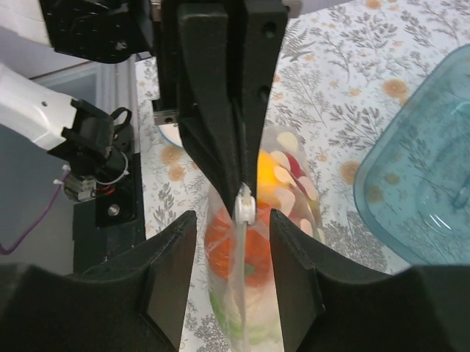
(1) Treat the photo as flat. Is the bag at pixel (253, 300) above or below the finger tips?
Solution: below
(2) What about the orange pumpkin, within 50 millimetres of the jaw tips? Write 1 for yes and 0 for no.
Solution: 0
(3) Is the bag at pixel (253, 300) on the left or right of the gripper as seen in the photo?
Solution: right
